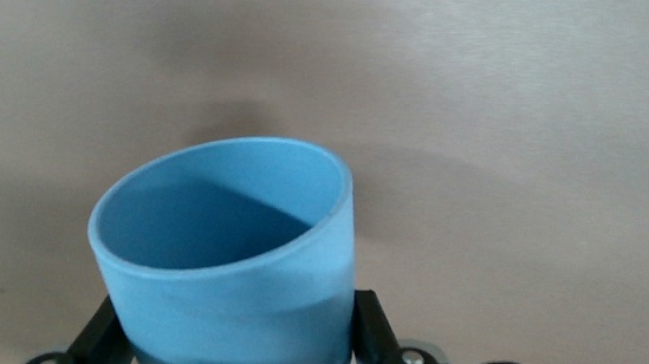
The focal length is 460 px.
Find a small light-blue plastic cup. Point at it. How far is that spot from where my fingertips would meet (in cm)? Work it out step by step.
Where the fingertips would meet: at (243, 305), depth ~ 16.4 cm
Small light-blue plastic cup: at (221, 242), depth ~ 16.7 cm
Forward = object depth - fingertip depth = 16.7 - 16.4 = 0.3 cm
Right of the fingertips ~ -0.8 cm
Down from the fingertips ~ -2.2 cm
Distance = sqrt(forward**2 + right**2 + down**2) = sqrt(0.3**2 + (-0.8)**2 + (-2.2)**2) = 2.4 cm
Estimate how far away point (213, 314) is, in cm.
10.5
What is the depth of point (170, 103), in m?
0.22
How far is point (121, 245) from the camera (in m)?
0.14
